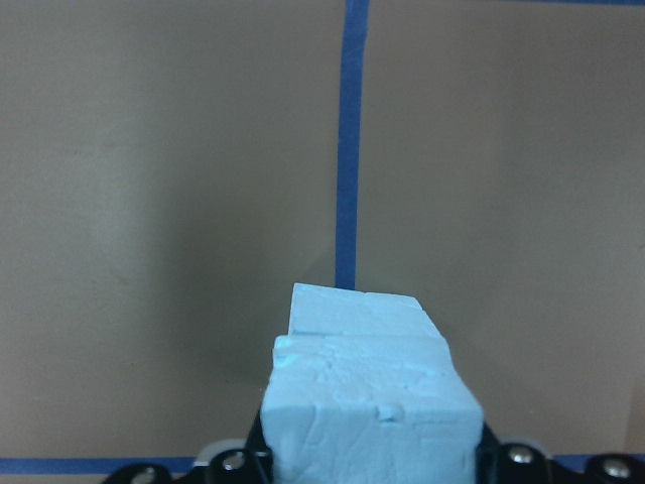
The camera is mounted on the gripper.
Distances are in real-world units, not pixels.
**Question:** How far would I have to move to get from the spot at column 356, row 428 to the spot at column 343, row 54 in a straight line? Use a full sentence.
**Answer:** The 3D distance between the spot at column 356, row 428 and the spot at column 343, row 54 comes to 15.8 centimetres.

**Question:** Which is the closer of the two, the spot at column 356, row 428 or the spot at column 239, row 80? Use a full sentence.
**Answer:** The spot at column 356, row 428 and the spot at column 239, row 80 differ in depth, and the closer of them is the spot at column 356, row 428.

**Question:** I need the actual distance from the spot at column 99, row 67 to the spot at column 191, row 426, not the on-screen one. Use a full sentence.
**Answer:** The spot at column 99, row 67 and the spot at column 191, row 426 sit about 18.1 centimetres from each other.

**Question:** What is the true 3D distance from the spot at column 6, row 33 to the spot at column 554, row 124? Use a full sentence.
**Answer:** As the crow flies, the spot at column 6, row 33 to the spot at column 554, row 124 is 24.9 centimetres.

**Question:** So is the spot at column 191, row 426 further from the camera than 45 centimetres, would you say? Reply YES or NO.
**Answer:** NO

